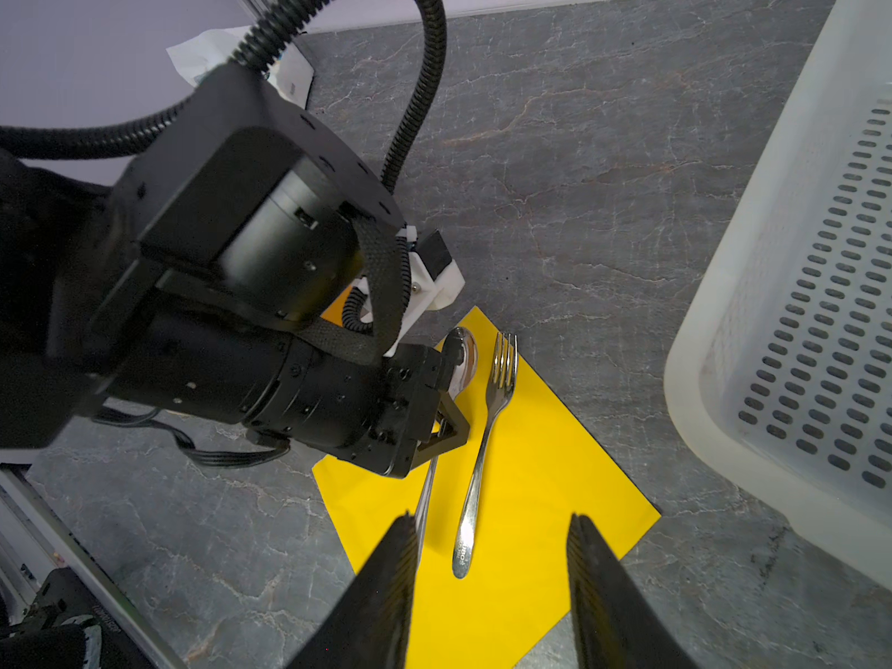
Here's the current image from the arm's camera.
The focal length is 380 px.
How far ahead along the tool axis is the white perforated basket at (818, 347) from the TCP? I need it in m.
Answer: 0.142 m
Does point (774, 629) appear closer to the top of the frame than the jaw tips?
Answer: no
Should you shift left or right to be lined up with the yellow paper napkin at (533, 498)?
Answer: right
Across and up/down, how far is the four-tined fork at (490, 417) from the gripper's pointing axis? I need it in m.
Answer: right by 0.004 m, then down by 0.106 m
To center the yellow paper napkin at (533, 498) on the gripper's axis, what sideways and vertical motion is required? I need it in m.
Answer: right by 0.033 m, then down by 0.136 m
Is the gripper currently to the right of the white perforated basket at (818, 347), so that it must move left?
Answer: no
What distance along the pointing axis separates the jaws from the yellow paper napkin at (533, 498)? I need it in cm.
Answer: 12.2 cm
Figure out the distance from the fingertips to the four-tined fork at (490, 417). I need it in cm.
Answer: 19.9 cm
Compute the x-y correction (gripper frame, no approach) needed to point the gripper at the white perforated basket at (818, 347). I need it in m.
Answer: right by 0.211 m, then down by 0.034 m
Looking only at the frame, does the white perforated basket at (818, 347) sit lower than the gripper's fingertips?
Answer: no
